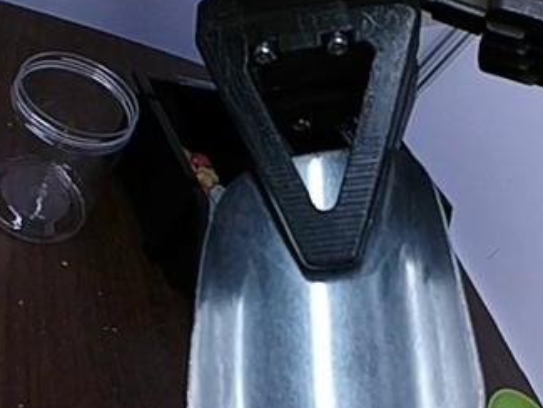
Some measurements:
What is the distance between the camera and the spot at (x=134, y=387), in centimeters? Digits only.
33.3
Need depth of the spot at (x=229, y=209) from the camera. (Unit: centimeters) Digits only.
15.4
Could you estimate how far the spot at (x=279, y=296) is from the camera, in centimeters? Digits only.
14.3
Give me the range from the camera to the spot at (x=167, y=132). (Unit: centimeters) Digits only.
40.2
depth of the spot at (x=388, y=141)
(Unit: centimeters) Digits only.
14.9
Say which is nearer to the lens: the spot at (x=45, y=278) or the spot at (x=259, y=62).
spot at (x=259, y=62)
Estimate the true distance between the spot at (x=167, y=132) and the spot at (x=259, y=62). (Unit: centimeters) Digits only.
25.0
